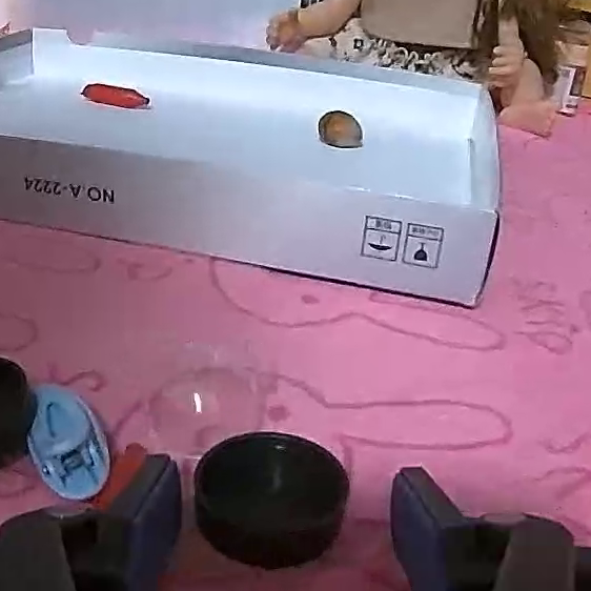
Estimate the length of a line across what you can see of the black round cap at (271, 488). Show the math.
True size ≈ 2.9 cm
Opposite edges: (271, 432), (271, 567)
Size in pixels = 567 - 432 = 135 px
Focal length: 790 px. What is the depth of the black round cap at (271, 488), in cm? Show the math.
Distance = focal length × true size / size in pixels = 790 × 2.9 / 135 = 17.0 cm
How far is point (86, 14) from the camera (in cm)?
57.2
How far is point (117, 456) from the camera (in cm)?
18.4
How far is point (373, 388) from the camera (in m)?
0.223
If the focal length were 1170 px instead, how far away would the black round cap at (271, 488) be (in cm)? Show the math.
Distance = focal length × true size / size in pixels = 1170 × 2.9 / 135 = 25.1 cm
